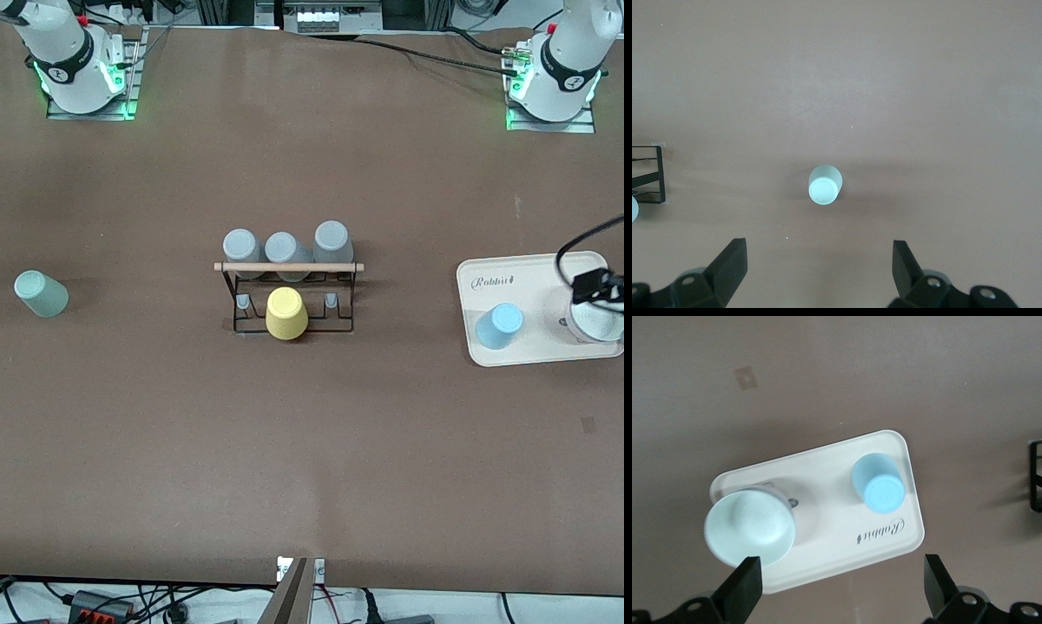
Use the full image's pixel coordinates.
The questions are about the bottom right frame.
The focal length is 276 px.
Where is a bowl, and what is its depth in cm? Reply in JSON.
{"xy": [749, 528], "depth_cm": 42.0}
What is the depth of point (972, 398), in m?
0.436
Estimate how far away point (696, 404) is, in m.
0.384
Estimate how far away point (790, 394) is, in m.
0.398
